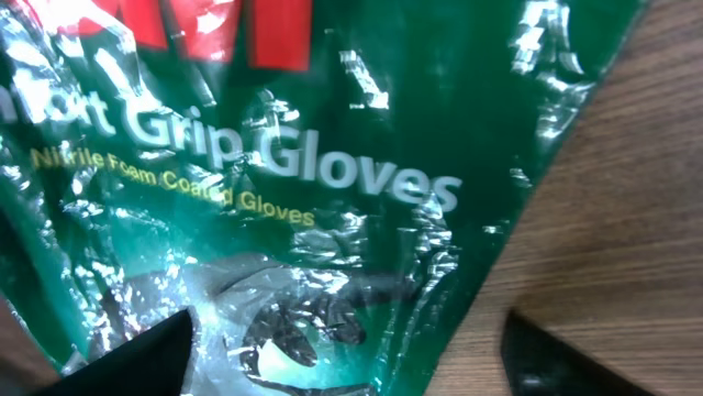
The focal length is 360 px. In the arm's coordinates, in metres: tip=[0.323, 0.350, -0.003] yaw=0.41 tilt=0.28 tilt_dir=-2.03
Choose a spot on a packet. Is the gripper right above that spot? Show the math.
Packet: at (276, 165)
Spot straight below the gripper: (347, 328)
Gap right in the picture: about -0.012 m
Gap up in the picture: about 0.050 m
Picture right, in the arm's axes = (cos(yaw), sin(yaw)) = (cos(0.41), sin(0.41)) = (0.917, 0.399)
Picture up, in the arm's axes = (-sin(yaw), cos(yaw)) = (-0.399, 0.917)
Move = gap right * picture right + gap up * picture up = -0.012 * (0.917, 0.399) + 0.050 * (-0.399, 0.917) = (-0.031, 0.041) m
Target = tip + move = (0.323, 0.350) + (-0.031, 0.041) = (0.292, 0.391) m
Length of the move = sqrt((-0.031)^2 + 0.041^2) = 0.051 m
Lined up (within 0.02 m)? 0.051 >= 0.02, so no
